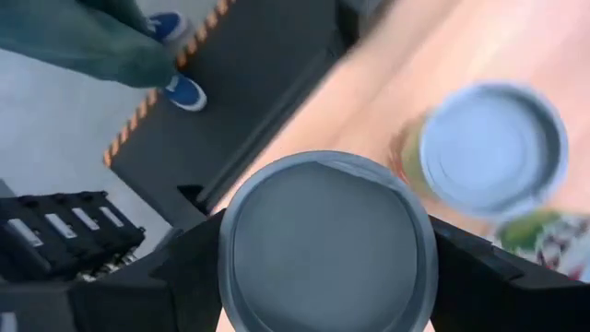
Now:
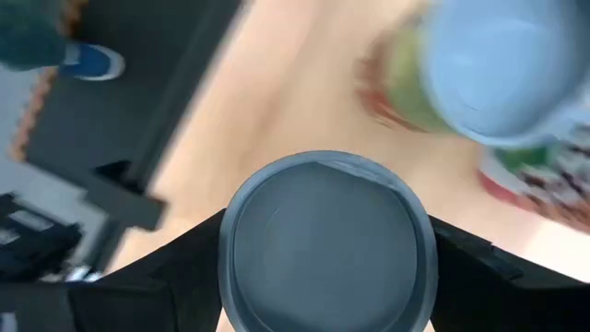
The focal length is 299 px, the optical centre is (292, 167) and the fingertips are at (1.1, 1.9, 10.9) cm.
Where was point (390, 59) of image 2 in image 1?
[407, 139]
